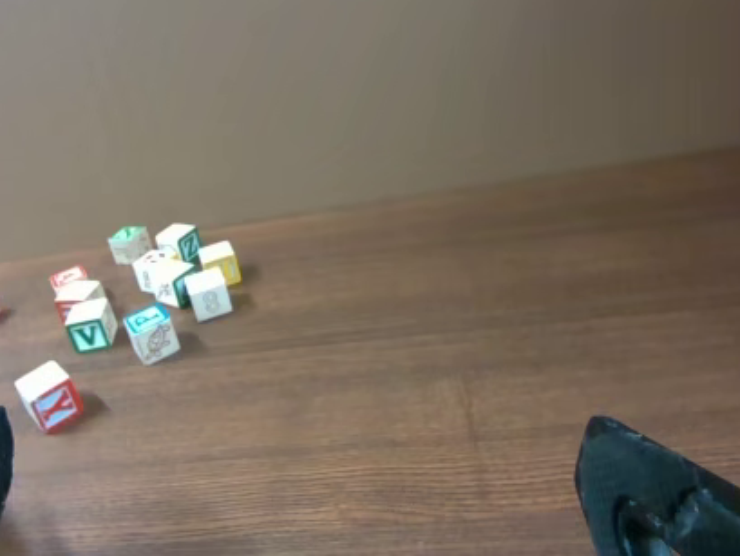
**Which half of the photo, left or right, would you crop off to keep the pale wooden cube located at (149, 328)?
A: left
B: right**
B: right

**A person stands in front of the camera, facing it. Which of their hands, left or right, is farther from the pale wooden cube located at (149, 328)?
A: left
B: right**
A: left

